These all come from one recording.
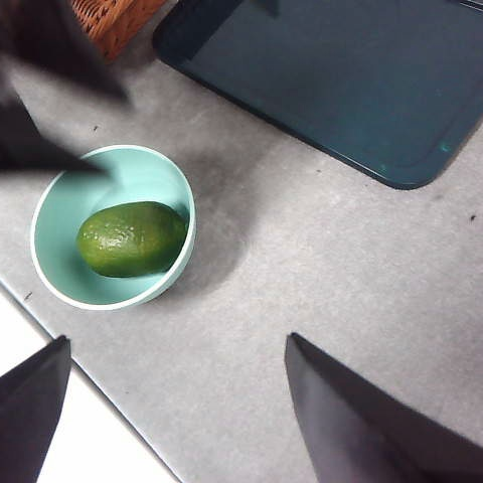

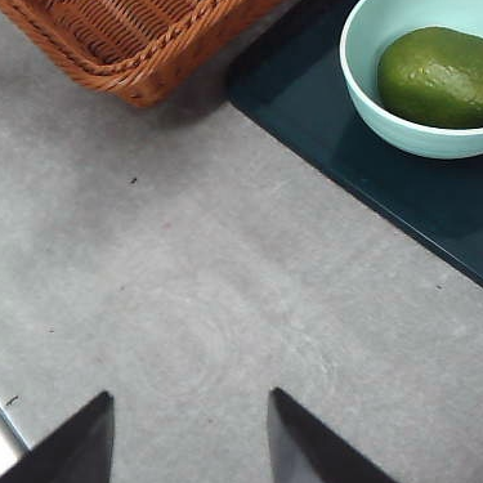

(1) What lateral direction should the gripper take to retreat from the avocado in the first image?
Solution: Right.
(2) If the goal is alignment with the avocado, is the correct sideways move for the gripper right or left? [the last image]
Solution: Right.
